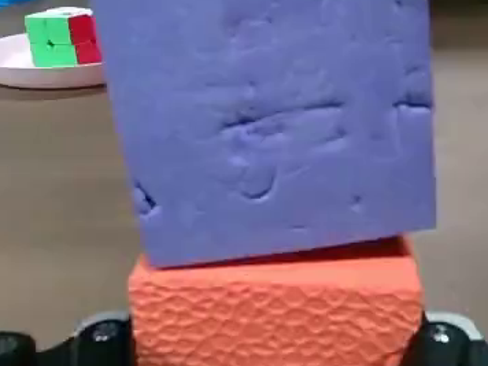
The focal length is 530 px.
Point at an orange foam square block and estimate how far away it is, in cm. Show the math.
Location: (276, 328)
Opposite edges: (136, 349), (415, 331)
Size in the image = √((415 − 136)² + (349 − 331)²) = 280 px
Real size ≈ 5.5 cm
Depth = focal length × real size ÷ size in the image = 530 × 5.5 ÷ 280 = 10.4 cm
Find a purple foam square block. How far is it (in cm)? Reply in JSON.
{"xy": [276, 129], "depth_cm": 9.2}
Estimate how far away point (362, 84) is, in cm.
9.3
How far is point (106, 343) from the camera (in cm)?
10.2
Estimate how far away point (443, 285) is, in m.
0.200
